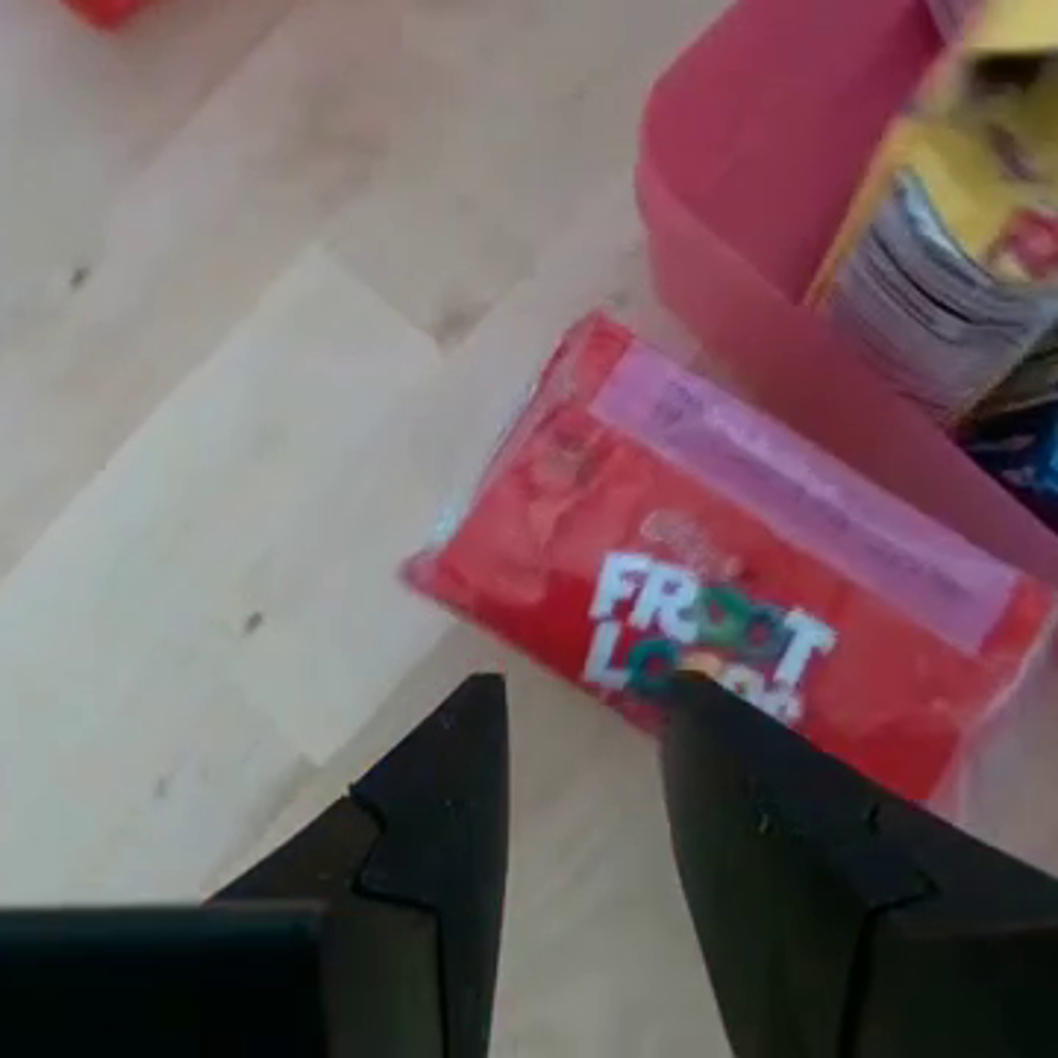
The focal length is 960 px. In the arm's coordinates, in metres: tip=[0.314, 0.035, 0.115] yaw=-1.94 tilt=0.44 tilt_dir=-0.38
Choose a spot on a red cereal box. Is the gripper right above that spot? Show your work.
Red cereal box: pixel (668, 545)
Going straight down, the gripper lands at: (575, 702)
Error right in the image ≈ 0.011 m
Error up in the image ≈ 0.019 m
Image right, in the arm's axes = (cos(yaw), sin(yaw)) = (cos(-1.94), sin(-1.94)) = (-0.361, -0.933)
Image up, in the arm's axes = (-sin(yaw), cos(yaw)) = (0.933, -0.361)
Move = error right × image right + error up × image up = 0.011 × (-0.361, -0.933) + 0.019 × (0.933, -0.361) = (0.014, -0.017) m
Goal = tip + move = (0.314, 0.035) + (0.014, -0.017) = (0.328, 0.018) m
Length of the move = √(0.014² + (-0.017)²) = 0.022 m
Lined up (within 0.02 m)? 0.022 ≥ 0.02, so no
